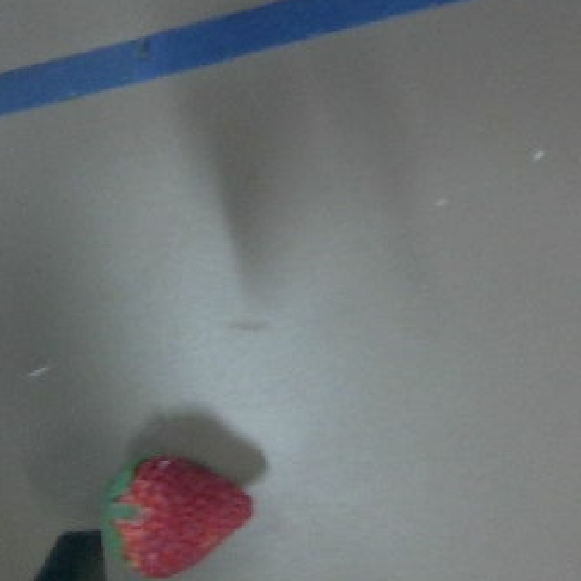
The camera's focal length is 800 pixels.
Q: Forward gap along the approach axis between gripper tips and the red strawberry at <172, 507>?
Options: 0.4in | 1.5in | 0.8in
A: 1.5in
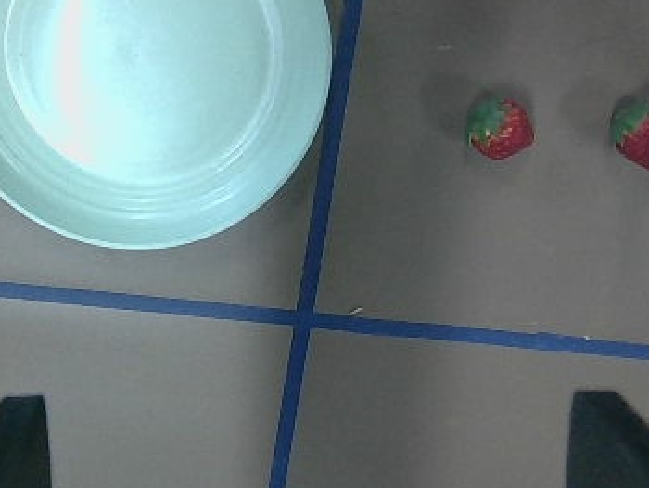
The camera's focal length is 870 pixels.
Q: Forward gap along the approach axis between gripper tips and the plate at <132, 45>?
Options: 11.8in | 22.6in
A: 11.8in
